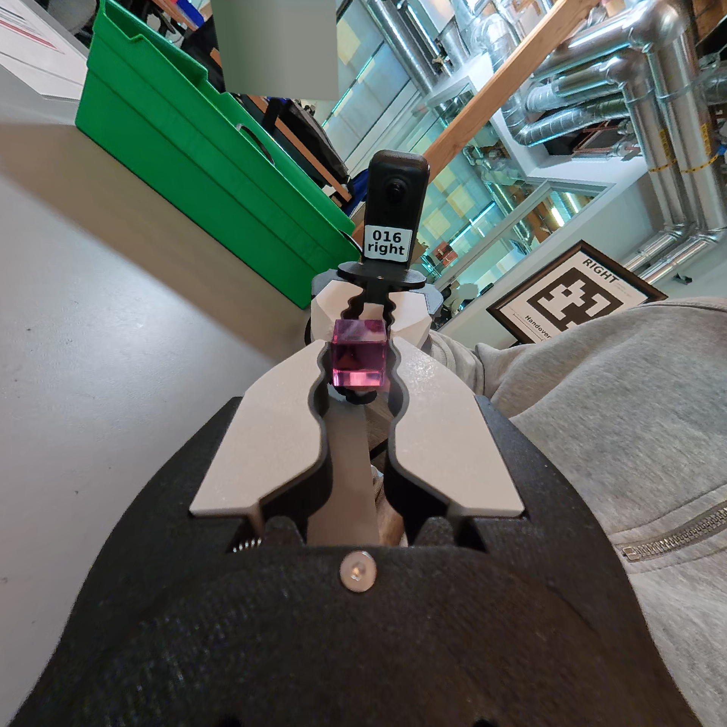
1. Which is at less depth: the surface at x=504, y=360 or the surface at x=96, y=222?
The surface at x=96, y=222
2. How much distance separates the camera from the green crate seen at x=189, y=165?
29.2 centimetres
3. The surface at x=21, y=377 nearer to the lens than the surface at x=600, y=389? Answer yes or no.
Yes
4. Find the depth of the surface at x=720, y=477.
17.9 centimetres
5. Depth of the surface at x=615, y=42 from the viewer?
184.1 centimetres
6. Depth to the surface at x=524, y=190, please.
460.8 centimetres
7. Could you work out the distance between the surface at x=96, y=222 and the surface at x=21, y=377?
14.9 centimetres
